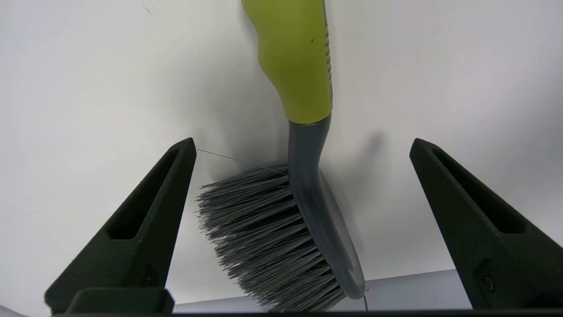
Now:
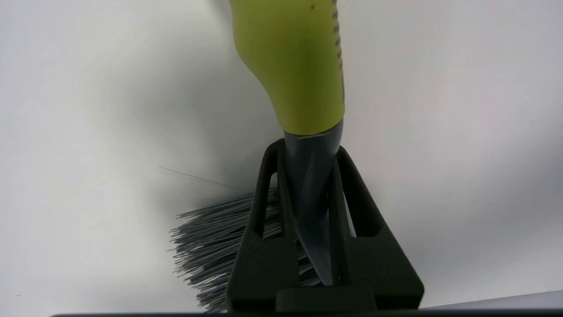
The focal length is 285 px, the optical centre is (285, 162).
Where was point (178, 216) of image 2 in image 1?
[201, 187]
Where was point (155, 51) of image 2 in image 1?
[185, 60]
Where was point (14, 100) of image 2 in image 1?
[87, 98]
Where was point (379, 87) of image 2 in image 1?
[355, 82]
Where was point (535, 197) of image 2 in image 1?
[501, 173]
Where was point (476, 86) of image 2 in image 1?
[434, 80]
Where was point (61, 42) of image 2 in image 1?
[121, 56]
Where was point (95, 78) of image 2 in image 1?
[143, 80]
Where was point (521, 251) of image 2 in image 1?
hidden
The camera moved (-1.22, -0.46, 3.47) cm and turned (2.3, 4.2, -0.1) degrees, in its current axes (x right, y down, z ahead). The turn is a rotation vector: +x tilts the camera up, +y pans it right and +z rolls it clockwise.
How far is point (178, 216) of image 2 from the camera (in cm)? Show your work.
In image 1: (201, 187)
Lens distortion: small
With the camera's turn undone = (201, 187) rotated by (-2.3, -4.2, 0.1) degrees = (177, 199)
Parallax in y = 199 - 216 = -17 px
Pixels from centre = 199 - 162 = 37 px
Depth = (focal length * move down - pixels from centre * move ahead) / parallax = (285 * (-0.46) - 37 * 3.47) / (-17) = (-131.1 - 128.39) / (-17) = -259.49 / (-17) = 15.3 cm
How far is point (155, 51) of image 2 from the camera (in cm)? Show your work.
In image 1: (185, 60)
Lens distortion: small
With the camera's turn undone = (185, 60) rotated by (-2.3, -4.2, 0.1) degrees = (163, 70)
Parallax in y = 70 - 51 = 19 px
Pixels from centre = 70 - 162 = -92 px
Depth = (focal length * move down - pixels from centre * move ahead) / parallax = (285 * (-0.46) - (-92) * 3.47) / 19 = (-131.1 - (-319.24)) / 19 = 188.14 / 19 = 9.9 cm
